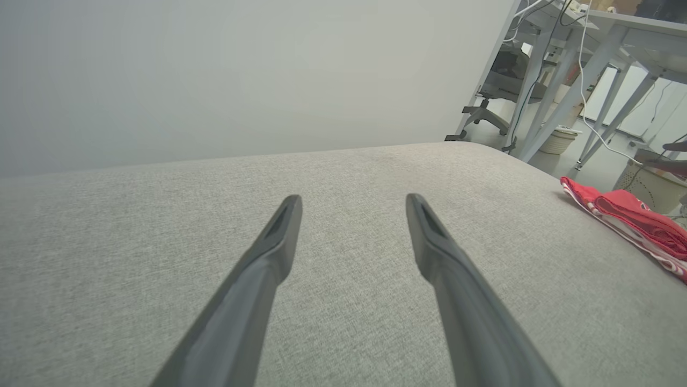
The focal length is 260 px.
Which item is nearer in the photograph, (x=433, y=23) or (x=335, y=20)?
(x=335, y=20)

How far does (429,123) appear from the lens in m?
0.681

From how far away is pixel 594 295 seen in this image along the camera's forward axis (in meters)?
0.216

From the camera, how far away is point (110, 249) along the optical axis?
148mm

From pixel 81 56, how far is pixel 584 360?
591 millimetres

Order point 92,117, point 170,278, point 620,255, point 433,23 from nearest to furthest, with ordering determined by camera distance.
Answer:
point 170,278
point 620,255
point 92,117
point 433,23

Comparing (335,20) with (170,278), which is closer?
(170,278)

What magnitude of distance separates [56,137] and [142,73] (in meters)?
0.155

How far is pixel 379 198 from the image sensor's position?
26.4cm

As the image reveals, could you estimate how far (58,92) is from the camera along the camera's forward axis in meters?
0.326

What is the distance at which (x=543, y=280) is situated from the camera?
8.62 inches

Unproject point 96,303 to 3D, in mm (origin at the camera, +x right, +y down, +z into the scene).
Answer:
(-121, 58, 122)

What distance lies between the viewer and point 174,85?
15.11 inches

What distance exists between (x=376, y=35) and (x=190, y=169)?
410 mm

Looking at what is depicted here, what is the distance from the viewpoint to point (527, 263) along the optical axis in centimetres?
23.4

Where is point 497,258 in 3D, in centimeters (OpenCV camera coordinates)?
(13.7, 6.5, 22.8)

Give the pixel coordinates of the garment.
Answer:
(633, 220)

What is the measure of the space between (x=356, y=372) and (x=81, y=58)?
0.471 meters
